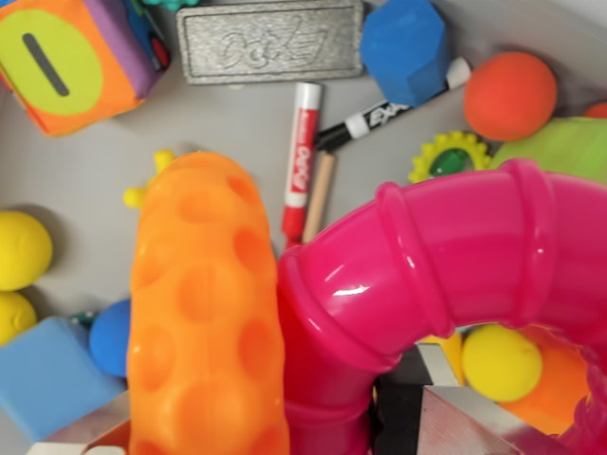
From the viewpoint of this photo, the spot at pixel 9,227 is 0.348 meters away.
From the viewpoint of this photo, the spot at pixel 63,82 is 0.297 meters away.
From the viewpoint of this photo, the spot at pixel 303,43 is 0.333 meters away.
